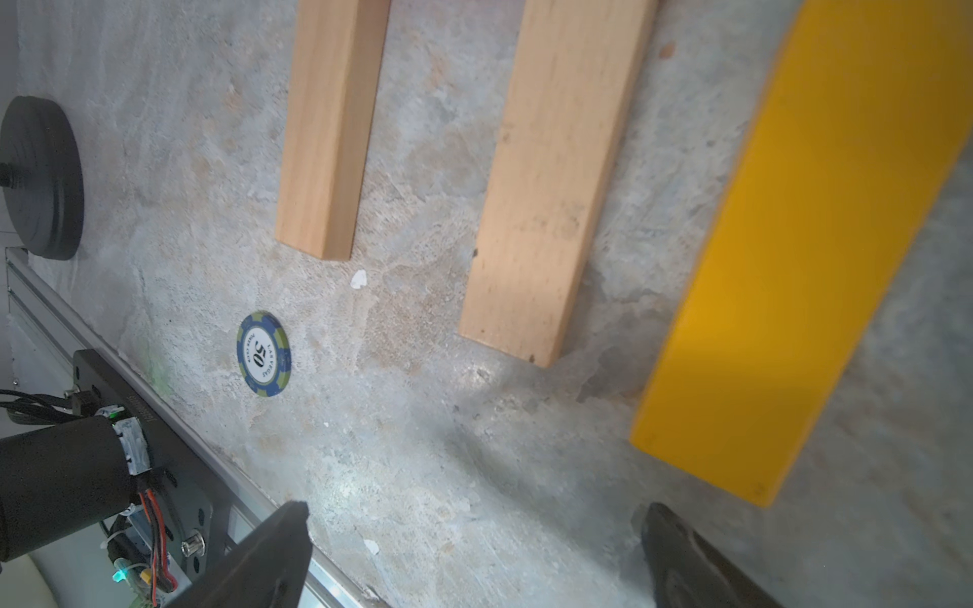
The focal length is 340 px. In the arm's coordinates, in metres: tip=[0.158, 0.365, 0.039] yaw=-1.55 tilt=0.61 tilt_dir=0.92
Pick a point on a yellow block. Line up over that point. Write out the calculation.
Yellow block: pixel (863, 123)
Going straight down, the gripper lands at: (510, 472)
Offset right in the image ≈ 0.073 m
Offset up in the image ≈ 0.088 m
Image right, in the arm's axes = (cos(yaw), sin(yaw)) = (cos(-1.55), sin(-1.55)) = (0.021, -1.000)
Image up, in the arm's axes = (-sin(yaw), cos(yaw)) = (1.000, 0.021)
Move = offset right * image right + offset up * image up = 0.073 * (0.021, -1.000) + 0.088 * (1.000, 0.021) = (0.090, -0.071) m
Target = tip + move = (0.158, 0.365) + (0.090, -0.071) = (0.248, 0.294) m
Distance to move = sqrt(0.090^2 + (-0.071)^2) = 0.115 m
Lined up before moving (within 0.02 m)? 0.115 >= 0.02, so no
